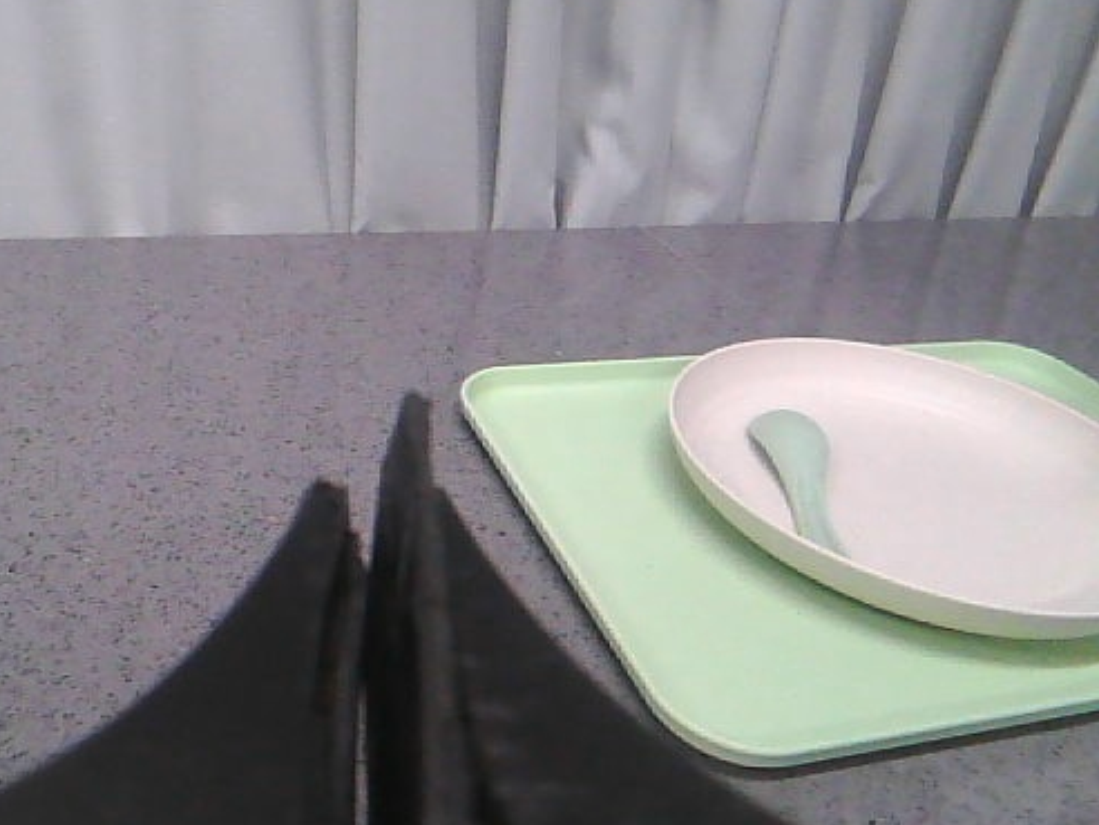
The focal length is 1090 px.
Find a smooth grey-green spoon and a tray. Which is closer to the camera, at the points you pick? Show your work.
Smooth grey-green spoon: pixel (791, 437), depth: about 53.3 cm
Tray: pixel (776, 671), depth: about 40.8 cm
Depths: 40.8 < 53.3
Answer: tray
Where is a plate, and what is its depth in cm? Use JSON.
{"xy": [963, 477], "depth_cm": 54.1}
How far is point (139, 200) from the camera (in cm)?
75.7
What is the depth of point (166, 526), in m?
0.461
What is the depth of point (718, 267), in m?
0.794
